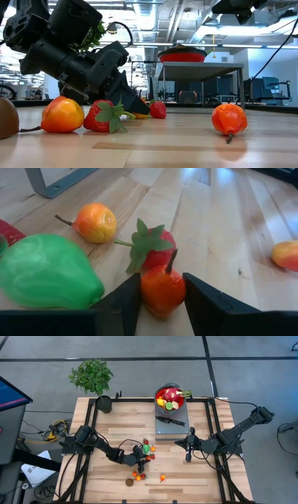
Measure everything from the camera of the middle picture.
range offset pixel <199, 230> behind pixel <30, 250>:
3.5in.
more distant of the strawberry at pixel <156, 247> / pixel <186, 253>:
Pixel <186, 253>.
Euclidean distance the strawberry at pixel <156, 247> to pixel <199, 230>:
3.6in.
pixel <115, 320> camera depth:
1.9in.
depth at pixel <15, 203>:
5.3in.
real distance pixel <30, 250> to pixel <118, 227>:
2.9in.
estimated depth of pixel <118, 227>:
5.7in.
